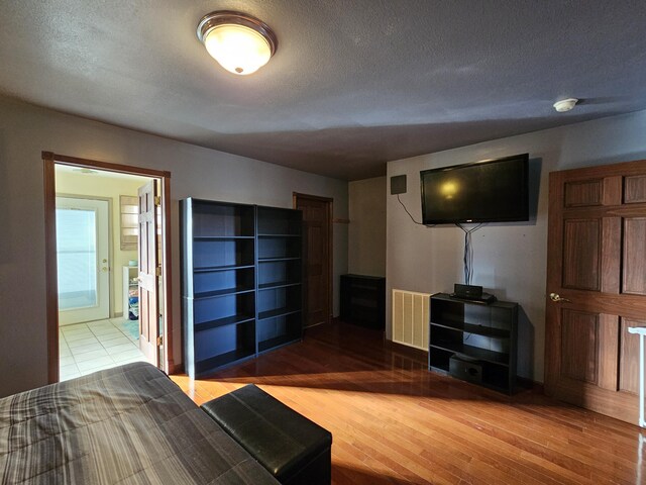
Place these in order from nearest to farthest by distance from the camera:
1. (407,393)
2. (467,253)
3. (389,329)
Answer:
(407,393) < (467,253) < (389,329)

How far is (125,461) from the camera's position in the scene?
1.01 meters

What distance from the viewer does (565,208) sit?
2422mm

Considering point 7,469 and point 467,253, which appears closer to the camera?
point 7,469

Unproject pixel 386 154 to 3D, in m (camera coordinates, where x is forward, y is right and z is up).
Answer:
(3.38, 0.76, 1.07)

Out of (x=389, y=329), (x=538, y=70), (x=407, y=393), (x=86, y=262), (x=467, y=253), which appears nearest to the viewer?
(x=538, y=70)

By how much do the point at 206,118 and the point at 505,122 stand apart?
2583mm

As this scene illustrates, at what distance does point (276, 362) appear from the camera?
321 centimetres

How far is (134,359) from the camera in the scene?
3254mm

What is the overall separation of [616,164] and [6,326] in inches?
189

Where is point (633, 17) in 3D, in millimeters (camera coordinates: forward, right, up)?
(1245, 1387, 1003)

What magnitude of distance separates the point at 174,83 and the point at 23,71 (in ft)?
2.74

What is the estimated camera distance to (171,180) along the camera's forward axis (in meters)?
2.90

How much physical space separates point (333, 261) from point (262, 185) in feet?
5.80

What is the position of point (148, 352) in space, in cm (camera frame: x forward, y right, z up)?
(317, -198, -125)

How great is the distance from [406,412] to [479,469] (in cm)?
63

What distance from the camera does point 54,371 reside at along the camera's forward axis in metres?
2.26

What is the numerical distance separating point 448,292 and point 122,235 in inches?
210

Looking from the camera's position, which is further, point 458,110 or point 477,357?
point 477,357

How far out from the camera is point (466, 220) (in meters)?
2.90

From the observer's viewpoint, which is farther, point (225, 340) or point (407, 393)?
point (225, 340)

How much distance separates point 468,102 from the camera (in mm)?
2057

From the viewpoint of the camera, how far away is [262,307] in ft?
12.4
